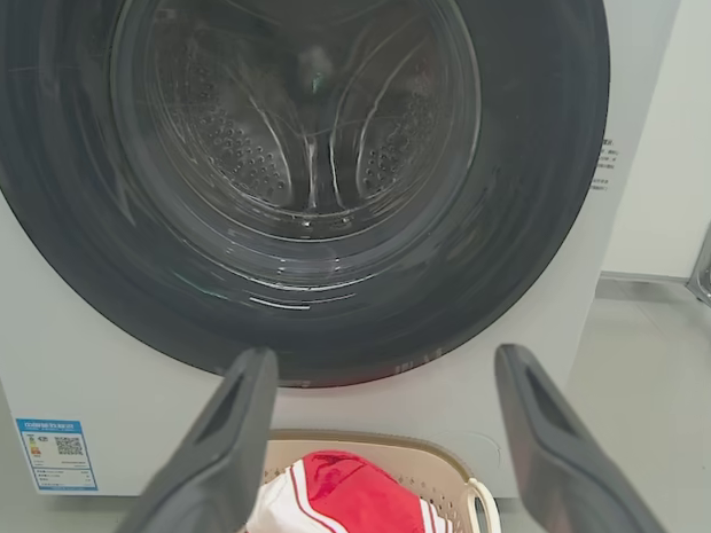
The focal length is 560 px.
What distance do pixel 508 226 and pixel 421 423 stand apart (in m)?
0.25

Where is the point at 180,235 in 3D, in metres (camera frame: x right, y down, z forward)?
(-0.154, -0.027, 0.503)

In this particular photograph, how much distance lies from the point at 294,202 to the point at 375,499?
280mm

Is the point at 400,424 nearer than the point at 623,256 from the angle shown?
Yes

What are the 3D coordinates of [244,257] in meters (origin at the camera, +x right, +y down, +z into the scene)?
(-0.101, -0.008, 0.520)

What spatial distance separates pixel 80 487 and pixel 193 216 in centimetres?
35.7

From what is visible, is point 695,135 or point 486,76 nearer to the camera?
point 486,76

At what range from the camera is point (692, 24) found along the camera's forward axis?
0.96m

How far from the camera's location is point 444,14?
16.77 inches

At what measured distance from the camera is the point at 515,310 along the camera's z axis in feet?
1.77

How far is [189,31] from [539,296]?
392 millimetres

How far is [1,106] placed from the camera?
0.43 meters

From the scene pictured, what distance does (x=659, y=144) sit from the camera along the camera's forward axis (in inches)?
41.72

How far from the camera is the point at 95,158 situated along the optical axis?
46.6 cm

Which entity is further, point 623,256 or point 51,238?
point 623,256

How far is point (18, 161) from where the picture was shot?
0.45 metres

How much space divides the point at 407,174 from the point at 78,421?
426 millimetres

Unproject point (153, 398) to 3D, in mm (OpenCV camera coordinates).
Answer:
(-207, 136, 573)

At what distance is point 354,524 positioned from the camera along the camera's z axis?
46.5cm

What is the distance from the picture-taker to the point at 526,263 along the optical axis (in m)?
0.46

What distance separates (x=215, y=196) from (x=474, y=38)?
261 millimetres
